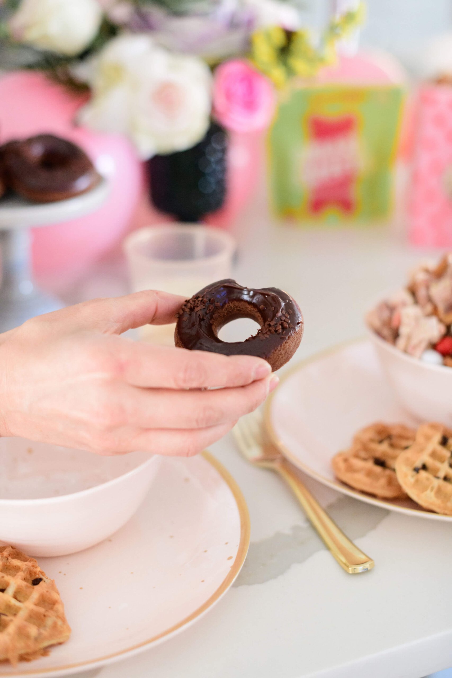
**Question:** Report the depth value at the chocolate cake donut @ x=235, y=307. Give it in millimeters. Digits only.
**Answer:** 553

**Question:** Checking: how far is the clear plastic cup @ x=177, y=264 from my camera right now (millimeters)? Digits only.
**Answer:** 783

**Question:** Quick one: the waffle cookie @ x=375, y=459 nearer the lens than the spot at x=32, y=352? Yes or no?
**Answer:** no

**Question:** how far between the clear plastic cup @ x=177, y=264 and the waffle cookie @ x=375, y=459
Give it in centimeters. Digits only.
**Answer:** 26.2

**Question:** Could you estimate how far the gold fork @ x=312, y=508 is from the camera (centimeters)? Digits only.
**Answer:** 58.8

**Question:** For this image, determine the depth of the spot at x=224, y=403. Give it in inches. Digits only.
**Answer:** 19.6

